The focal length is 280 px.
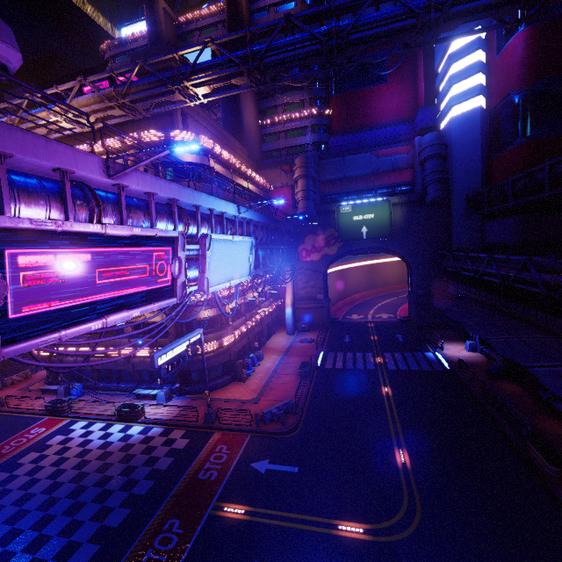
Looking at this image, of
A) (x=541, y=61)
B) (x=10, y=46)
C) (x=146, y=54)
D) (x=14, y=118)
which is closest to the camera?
(x=10, y=46)

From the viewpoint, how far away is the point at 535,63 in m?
26.5

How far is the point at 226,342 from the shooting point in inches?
1053

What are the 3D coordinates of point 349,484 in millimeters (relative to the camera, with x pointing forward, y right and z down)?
(14922, 3614, 10795)

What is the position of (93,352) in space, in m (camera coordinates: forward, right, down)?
(9.79, -6.53, 2.49)

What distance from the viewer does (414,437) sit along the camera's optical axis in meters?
18.0

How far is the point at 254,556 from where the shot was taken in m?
11.8

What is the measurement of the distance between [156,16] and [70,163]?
6057cm

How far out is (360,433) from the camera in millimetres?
18875

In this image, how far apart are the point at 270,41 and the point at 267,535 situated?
84.3ft

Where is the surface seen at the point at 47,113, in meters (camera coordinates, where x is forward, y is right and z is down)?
(21.17, -17.57, -12.60)

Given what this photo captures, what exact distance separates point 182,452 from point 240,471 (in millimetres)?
4627

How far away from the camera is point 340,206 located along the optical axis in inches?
1604

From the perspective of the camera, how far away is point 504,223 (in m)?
29.7

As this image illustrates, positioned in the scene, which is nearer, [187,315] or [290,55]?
[290,55]

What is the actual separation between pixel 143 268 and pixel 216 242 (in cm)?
564

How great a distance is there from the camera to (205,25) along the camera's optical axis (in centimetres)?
5256

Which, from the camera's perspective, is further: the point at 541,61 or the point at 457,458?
the point at 541,61

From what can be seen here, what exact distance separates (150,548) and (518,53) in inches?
1847

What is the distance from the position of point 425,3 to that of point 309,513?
1033 inches

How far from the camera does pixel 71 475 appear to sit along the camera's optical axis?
17.3m

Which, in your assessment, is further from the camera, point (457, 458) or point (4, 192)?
point (457, 458)

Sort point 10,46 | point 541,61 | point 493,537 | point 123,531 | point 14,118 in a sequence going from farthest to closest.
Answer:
point 541,61, point 14,118, point 123,531, point 493,537, point 10,46
